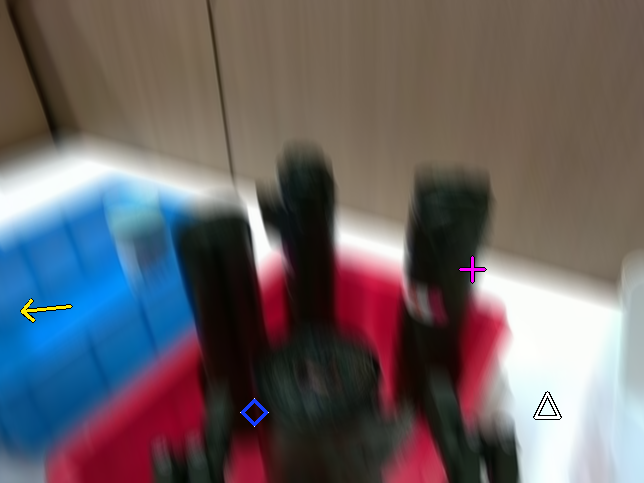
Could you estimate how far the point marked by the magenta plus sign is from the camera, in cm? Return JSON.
{"estimate_cm": 29.0}
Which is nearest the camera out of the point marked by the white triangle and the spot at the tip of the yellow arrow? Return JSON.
{"estimate": "point marked by the white triangle"}
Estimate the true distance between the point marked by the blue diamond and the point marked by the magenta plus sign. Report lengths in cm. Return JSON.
{"estimate_cm": 16.6}
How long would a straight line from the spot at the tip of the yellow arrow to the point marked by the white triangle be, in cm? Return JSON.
{"estimate_cm": 45.7}
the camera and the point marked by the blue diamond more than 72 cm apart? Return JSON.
{"estimate": false}
